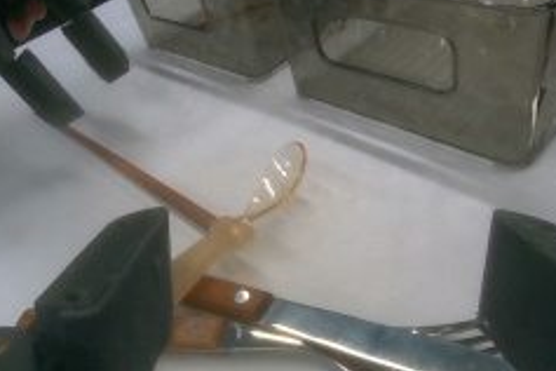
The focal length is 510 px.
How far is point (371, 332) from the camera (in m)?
0.18
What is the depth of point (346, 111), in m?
0.29
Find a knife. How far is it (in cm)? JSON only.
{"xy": [428, 358], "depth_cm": 16.7}
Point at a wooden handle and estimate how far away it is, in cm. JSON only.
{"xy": [224, 297], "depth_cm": 20.0}
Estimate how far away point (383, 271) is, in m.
0.21
